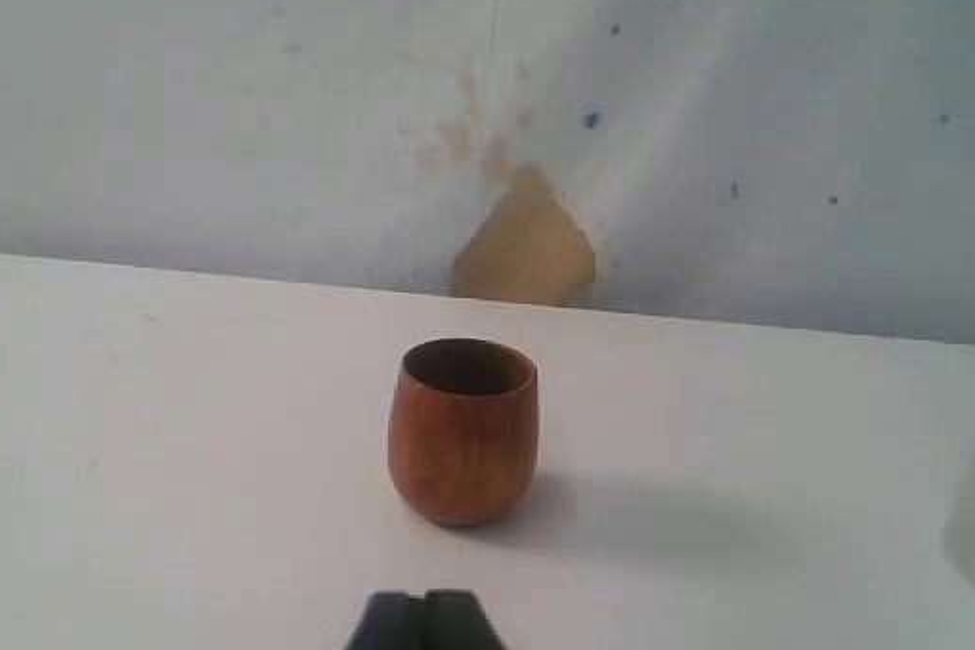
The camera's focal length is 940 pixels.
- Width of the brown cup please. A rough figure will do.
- around 68 mm
